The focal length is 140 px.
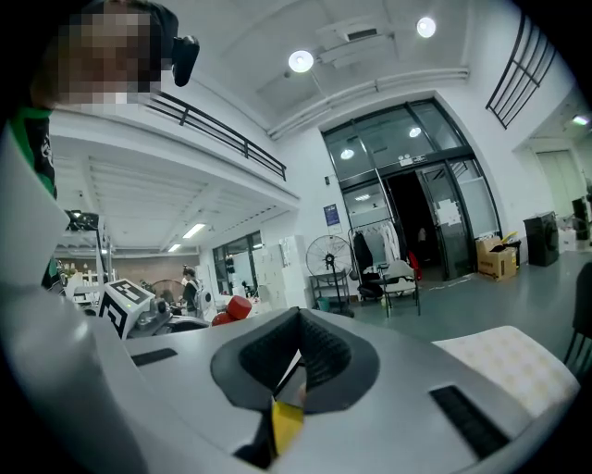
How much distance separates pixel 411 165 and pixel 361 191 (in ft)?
4.43

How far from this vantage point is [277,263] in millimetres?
3262

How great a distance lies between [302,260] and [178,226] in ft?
11.04

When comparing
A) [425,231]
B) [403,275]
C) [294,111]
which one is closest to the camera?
[403,275]

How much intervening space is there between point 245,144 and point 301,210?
6.465 ft

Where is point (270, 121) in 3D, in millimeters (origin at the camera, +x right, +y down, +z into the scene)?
(-955, -3854, 3753)

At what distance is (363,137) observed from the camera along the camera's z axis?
310.3cm

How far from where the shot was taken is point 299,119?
10.562 feet

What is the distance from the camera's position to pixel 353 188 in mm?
3164

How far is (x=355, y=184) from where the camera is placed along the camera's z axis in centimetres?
309.7

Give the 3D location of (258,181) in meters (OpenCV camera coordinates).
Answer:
(-0.734, -1.015, 2.337)

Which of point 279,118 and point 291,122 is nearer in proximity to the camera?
point 291,122

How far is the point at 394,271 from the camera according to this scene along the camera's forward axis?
6.756 feet

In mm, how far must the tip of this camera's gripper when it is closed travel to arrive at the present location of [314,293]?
3289

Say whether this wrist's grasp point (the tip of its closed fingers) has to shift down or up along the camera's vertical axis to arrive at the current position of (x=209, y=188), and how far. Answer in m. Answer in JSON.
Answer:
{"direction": "up", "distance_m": 0.917}

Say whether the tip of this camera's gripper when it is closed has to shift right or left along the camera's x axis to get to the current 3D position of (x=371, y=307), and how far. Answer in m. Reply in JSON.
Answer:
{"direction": "right", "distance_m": 1.348}

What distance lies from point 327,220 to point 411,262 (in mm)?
1930

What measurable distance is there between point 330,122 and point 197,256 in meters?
7.39

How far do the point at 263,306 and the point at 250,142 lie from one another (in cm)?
401.7

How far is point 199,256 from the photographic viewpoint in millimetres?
5688

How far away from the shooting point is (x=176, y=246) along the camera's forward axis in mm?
4046

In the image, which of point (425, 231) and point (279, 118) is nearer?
point (425, 231)

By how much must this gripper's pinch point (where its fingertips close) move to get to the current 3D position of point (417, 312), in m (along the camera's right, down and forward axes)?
(1.825, 1.085, 1.506)

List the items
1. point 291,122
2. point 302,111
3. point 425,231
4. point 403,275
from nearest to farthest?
point 403,275 → point 425,231 → point 302,111 → point 291,122

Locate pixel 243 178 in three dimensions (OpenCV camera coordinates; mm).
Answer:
(-898, -972, 2051)

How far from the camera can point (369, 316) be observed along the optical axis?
2022 millimetres

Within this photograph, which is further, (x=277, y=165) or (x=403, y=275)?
(x=277, y=165)
